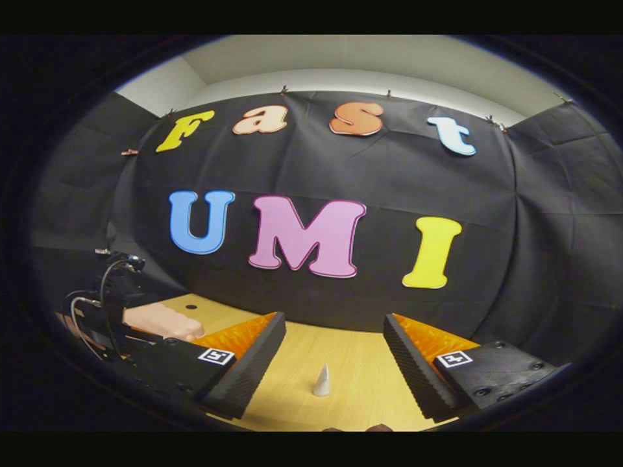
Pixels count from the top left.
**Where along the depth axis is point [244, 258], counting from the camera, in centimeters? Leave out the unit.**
69.7

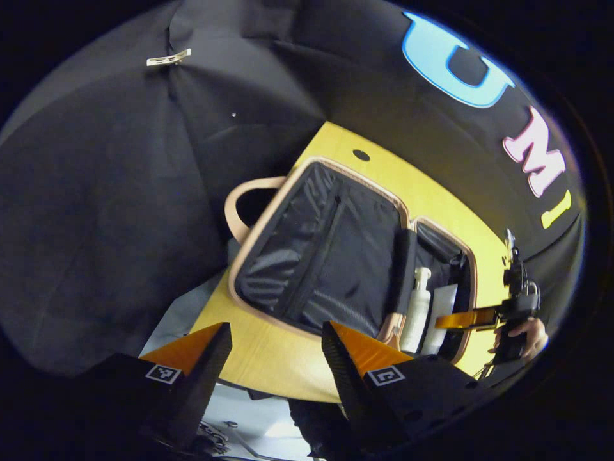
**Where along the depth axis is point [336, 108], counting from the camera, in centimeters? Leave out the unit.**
52.4

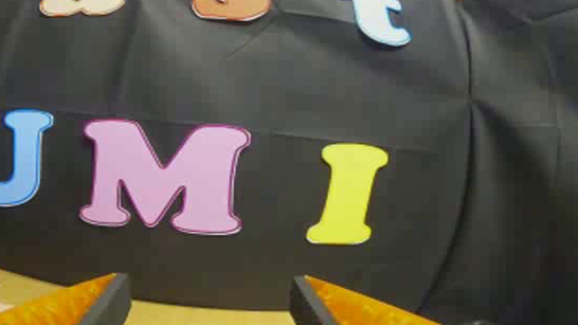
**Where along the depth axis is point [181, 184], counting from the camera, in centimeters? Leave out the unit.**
66.2

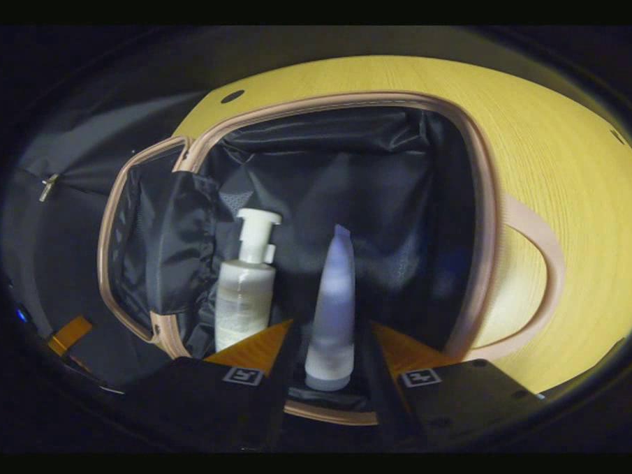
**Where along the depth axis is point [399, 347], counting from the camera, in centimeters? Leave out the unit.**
9.6

